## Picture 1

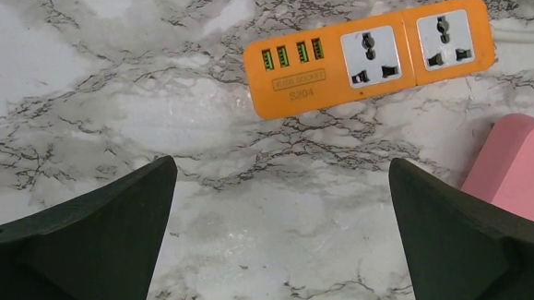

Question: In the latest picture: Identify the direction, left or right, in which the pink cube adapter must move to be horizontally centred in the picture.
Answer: Left.

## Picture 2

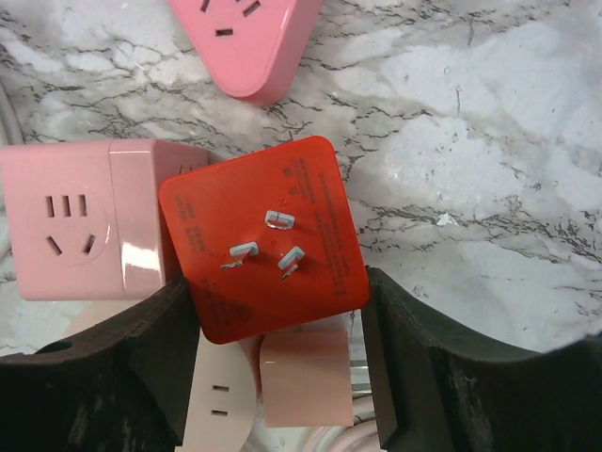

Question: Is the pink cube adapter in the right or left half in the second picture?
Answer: Left.

